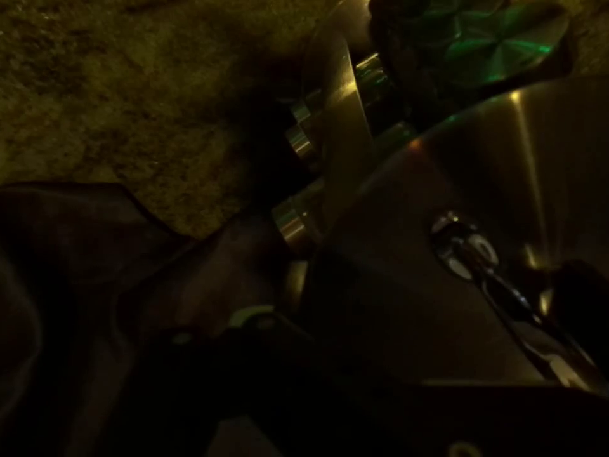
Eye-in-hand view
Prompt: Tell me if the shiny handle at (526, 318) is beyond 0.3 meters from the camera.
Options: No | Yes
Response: No

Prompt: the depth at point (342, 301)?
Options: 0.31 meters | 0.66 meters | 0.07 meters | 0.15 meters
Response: 0.15 meters

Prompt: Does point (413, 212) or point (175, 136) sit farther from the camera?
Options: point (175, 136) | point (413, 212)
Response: point (175, 136)

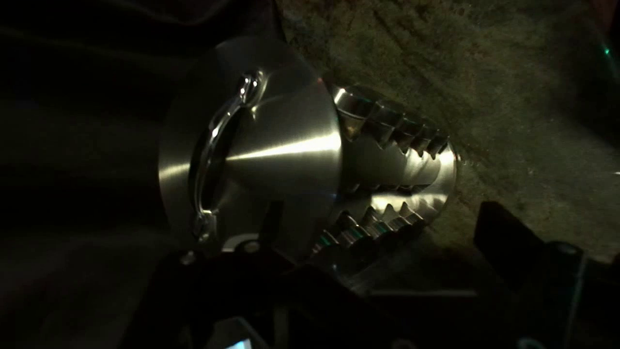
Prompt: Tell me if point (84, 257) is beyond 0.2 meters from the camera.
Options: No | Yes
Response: Yes

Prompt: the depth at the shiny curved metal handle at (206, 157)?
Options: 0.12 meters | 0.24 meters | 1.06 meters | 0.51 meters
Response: 0.24 meters

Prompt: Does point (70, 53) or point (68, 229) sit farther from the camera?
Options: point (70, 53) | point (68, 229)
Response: point (70, 53)

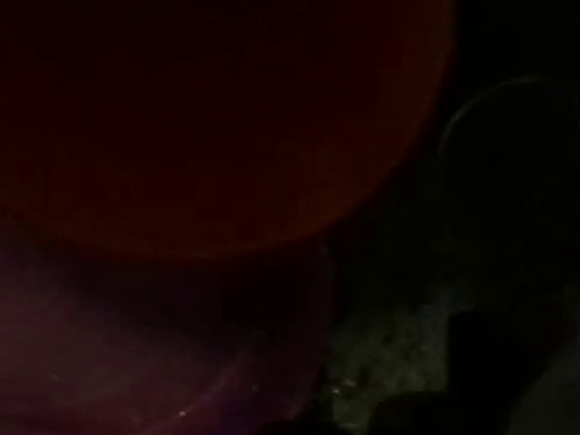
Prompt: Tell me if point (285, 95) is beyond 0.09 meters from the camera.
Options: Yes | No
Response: Yes

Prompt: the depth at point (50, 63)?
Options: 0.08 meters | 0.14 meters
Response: 0.14 meters

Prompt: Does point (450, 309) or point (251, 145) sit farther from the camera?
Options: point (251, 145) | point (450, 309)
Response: point (450, 309)

